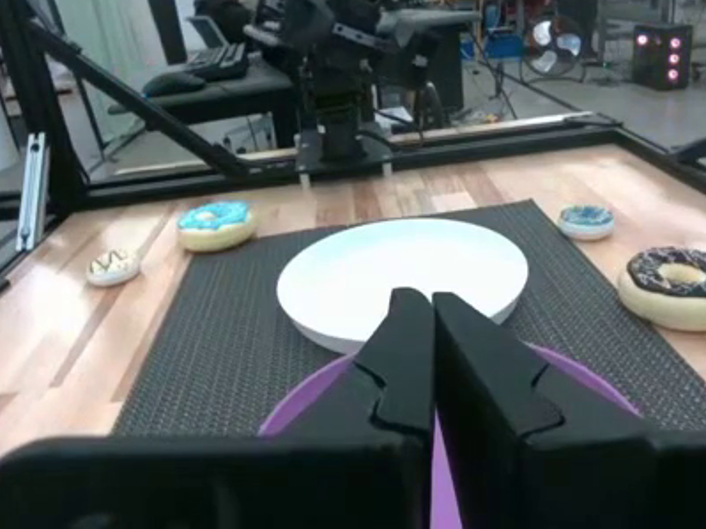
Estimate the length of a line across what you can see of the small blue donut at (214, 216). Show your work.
Real size ≈ 7.1 cm
Edge pixels: (183, 215), (248, 215)
Apparent size = 248 - 183 = 65 px
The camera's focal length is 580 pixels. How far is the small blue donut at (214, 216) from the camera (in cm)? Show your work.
Depth = focal length × real size / apparent size = 580 × 7.1 / 65 = 63.4 cm
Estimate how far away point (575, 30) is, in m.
3.872
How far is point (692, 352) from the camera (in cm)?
36.2
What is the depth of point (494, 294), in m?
0.429
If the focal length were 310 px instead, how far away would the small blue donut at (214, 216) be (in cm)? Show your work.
Depth = focal length × real size / apparent size = 310 × 7.1 / 65 = 33.9 cm
